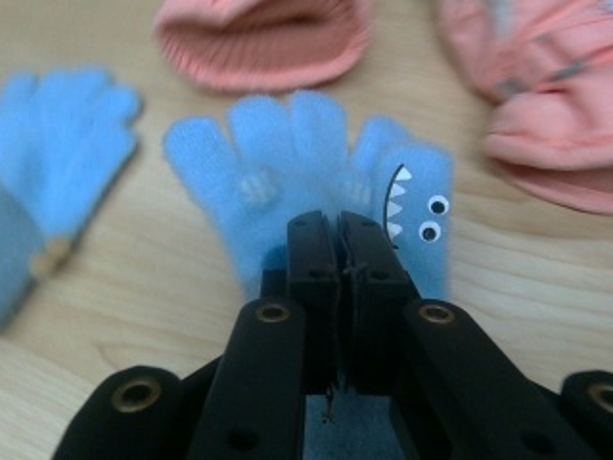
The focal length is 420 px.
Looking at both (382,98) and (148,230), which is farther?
(382,98)

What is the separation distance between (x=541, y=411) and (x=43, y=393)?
0.550ft

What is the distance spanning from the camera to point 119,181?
19.0 centimetres

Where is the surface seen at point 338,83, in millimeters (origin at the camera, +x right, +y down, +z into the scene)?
(16, -75, 213)

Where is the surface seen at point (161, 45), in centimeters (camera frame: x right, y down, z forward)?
(-6.7, -8.5, 18.9)

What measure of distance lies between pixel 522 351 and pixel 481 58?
0.13 metres

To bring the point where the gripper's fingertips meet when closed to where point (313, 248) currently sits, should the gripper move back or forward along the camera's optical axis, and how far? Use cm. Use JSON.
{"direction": "back", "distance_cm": 2.6}

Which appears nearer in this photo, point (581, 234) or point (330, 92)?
point (581, 234)

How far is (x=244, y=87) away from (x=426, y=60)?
96 mm

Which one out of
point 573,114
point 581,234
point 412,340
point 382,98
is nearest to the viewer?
point 412,340

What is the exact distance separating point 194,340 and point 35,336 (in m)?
0.07

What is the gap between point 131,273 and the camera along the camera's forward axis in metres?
0.17

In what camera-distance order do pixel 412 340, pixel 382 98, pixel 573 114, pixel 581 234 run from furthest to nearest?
pixel 382 98
pixel 581 234
pixel 573 114
pixel 412 340

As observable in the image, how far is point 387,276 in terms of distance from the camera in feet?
0.25

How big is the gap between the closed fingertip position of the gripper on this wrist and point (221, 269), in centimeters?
7.1

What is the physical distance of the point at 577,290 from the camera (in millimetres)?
167

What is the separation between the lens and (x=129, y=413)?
0.05 meters

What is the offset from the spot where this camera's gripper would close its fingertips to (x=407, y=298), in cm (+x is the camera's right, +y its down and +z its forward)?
(1.4, 0.6, -3.7)

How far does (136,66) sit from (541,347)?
231 mm

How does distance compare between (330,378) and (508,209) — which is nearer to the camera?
(330,378)

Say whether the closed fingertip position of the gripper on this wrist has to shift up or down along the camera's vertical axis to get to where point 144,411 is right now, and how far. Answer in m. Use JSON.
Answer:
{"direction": "down", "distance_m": 0.017}

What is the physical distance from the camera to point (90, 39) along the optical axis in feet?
0.76

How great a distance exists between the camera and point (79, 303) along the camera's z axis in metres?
0.17

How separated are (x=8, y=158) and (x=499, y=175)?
0.22 metres

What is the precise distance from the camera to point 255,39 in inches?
7.48

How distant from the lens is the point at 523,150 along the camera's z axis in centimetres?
16.1

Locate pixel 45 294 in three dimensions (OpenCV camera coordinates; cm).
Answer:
(-10.9, 2.7, 16.8)
